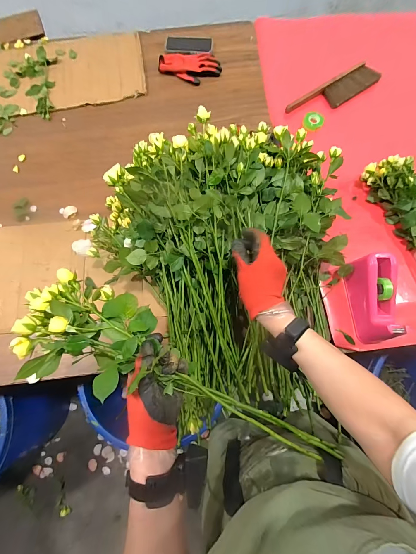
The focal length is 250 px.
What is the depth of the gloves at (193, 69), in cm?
88.4
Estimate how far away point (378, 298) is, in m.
0.561
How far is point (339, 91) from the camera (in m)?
0.842
